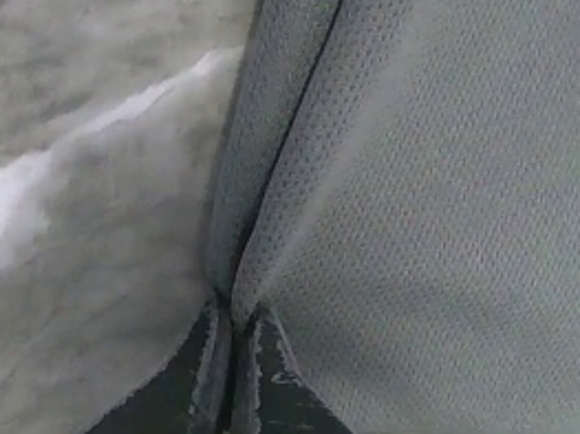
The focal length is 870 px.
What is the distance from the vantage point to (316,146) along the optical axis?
145 millimetres

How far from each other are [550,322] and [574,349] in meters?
0.014

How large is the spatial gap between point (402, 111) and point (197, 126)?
0.038m

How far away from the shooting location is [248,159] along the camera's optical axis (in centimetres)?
14.2

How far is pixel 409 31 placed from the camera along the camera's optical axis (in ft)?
0.472

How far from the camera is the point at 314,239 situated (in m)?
0.153

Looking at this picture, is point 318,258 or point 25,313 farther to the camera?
point 318,258

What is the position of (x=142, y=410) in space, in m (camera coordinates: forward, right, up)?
(0.095, -0.016, -0.021)

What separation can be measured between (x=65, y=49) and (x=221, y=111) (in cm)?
2.7

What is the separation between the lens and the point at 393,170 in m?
0.155

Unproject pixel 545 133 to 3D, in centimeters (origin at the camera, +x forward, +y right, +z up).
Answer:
(16.7, 4.9, 1.6)

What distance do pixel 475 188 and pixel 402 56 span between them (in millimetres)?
33

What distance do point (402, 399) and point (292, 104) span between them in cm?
7.3

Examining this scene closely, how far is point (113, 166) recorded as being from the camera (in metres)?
0.132

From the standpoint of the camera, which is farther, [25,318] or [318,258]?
[318,258]

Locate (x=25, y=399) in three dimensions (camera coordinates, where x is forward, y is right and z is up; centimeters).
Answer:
(14.1, -4.4, -3.0)

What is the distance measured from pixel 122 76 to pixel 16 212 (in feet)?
0.085

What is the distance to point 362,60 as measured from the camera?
0.466ft

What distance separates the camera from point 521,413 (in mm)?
200

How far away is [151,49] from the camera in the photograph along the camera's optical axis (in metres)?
0.128
